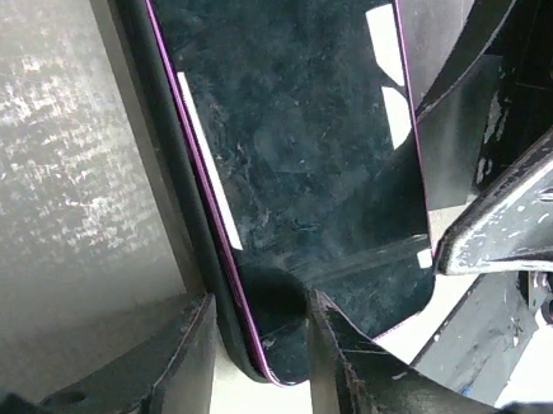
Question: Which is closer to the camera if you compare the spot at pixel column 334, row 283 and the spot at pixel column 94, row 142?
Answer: The spot at pixel column 94, row 142.

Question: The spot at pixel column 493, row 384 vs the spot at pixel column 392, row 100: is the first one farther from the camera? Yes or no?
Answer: Yes.

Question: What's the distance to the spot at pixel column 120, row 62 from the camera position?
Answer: 4.8 in.

